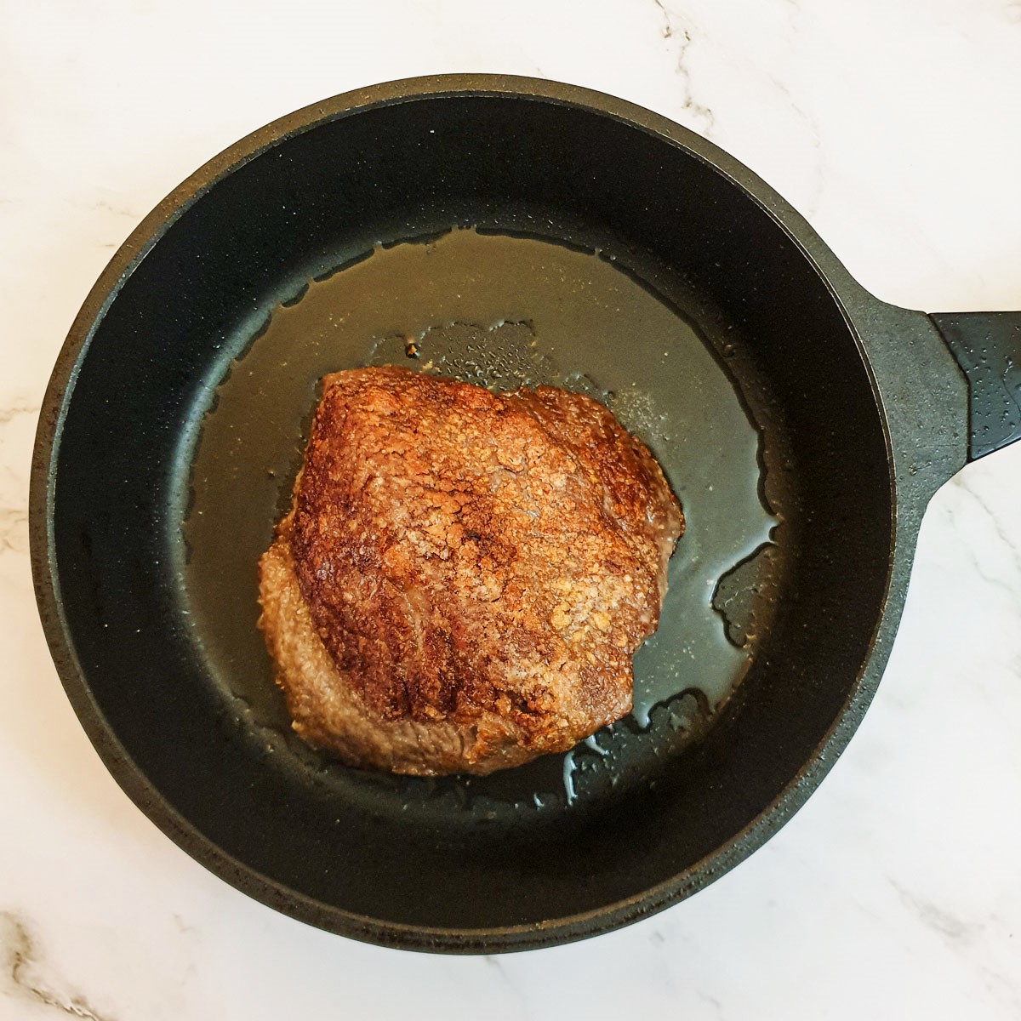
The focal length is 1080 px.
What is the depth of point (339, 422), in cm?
34.7
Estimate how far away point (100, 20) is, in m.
0.390
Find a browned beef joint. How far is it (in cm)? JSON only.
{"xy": [461, 572], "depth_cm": 33.6}
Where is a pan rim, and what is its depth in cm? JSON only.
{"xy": [53, 583], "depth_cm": 32.5}
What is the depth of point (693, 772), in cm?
37.5
